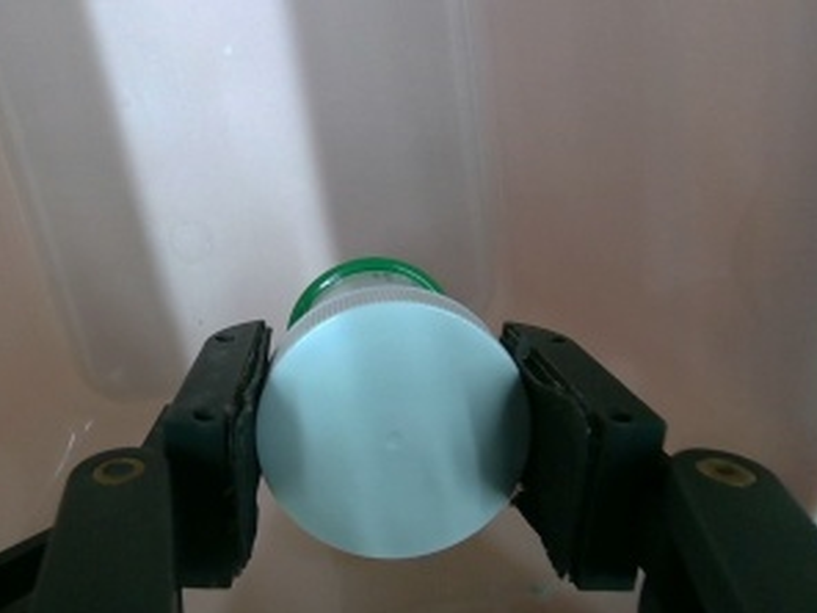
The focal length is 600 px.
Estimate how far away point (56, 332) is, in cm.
19.1
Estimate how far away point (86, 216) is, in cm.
18.4
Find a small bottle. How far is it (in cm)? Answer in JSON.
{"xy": [393, 412], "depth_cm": 7.9}
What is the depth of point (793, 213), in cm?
8.1
